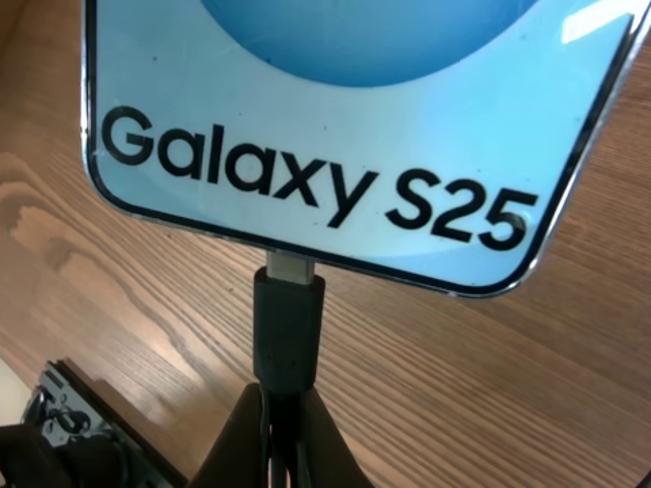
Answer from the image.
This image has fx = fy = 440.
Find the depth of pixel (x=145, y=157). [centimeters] 6.5 centimeters.
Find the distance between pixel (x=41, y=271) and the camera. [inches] 20.9 inches.
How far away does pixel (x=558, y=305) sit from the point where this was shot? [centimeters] 34.2 centimeters.
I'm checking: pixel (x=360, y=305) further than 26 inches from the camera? No.
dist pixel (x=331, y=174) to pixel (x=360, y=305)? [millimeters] 335 millimeters.
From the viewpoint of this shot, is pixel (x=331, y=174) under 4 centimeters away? No.
